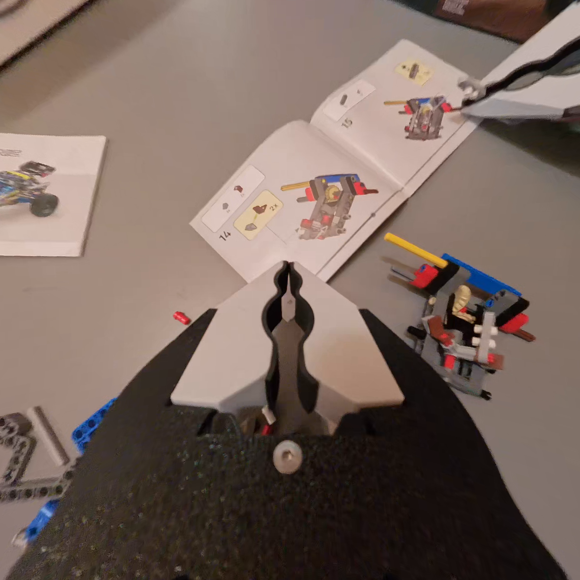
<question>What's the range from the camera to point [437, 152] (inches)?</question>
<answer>Roughly 8 inches.</answer>
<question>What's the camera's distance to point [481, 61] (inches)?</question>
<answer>9 inches or so.</answer>
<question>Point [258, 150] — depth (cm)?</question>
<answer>That's 18 centimeters.</answer>
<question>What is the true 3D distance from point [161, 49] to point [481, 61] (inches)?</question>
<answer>Straight line: 12 inches.</answer>
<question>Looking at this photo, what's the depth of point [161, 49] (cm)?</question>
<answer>Somewhere near 22 centimeters.</answer>
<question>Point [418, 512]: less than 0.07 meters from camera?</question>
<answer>yep</answer>
